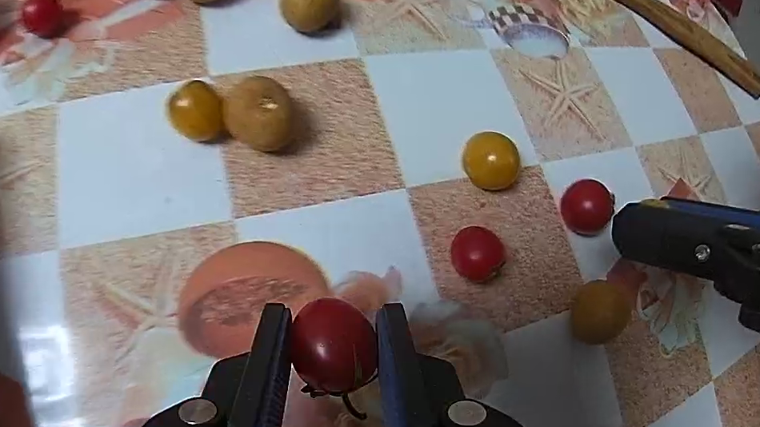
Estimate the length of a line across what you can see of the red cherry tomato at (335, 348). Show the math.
True size ≈ 2.3 cm
Opposite edges: (323, 396), (347, 301)
Size in pixels = √((347 - 323)² + (396 - 301)²) = 98 px
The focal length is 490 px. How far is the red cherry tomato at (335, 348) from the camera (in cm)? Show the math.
Depth = focal length × true size / size in pixels = 490 × 2.3 / 98 = 11.5 cm
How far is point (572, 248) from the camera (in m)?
0.192
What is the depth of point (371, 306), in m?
0.170
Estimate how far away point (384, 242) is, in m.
0.180
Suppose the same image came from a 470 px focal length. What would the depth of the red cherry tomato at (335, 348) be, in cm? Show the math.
Depth = focal length × true size / size in pixels = 470 × 2.3 / 98 = 11.0 cm
